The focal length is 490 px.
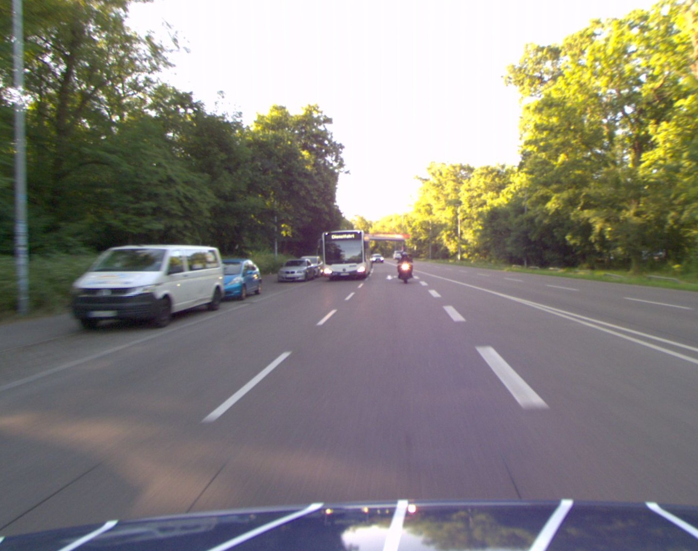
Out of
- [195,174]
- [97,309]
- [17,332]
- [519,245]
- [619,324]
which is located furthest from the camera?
[519,245]

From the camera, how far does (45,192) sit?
21518 mm

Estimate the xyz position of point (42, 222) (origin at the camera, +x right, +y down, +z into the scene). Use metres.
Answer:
(-10.67, -1.92, 18.52)

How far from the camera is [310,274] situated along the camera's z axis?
30.5m

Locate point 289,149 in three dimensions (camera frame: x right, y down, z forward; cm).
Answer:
(-379, -853, 3304)

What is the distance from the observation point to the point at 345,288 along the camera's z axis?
23.3 m

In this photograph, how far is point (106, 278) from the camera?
1166cm

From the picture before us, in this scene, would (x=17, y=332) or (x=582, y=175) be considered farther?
(x=582, y=175)

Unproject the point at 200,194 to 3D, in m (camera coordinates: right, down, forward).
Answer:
(-6.92, -3.92, 24.05)

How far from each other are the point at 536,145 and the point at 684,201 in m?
12.1

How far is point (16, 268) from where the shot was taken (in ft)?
47.3

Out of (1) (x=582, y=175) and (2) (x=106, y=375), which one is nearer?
(2) (x=106, y=375)

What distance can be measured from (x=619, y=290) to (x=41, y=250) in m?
20.5

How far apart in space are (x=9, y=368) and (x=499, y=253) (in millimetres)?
48057

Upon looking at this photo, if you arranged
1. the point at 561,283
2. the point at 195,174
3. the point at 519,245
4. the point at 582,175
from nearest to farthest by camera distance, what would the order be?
the point at 561,283
the point at 195,174
the point at 582,175
the point at 519,245

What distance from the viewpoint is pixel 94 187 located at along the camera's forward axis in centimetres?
2350

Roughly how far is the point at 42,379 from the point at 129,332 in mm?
4393

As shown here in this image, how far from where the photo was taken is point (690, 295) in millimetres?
14428

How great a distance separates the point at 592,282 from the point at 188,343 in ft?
59.7

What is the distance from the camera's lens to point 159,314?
11661 mm

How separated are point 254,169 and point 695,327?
26.0 metres

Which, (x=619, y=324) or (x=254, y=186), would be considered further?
(x=254, y=186)

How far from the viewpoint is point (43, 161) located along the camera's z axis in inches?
841
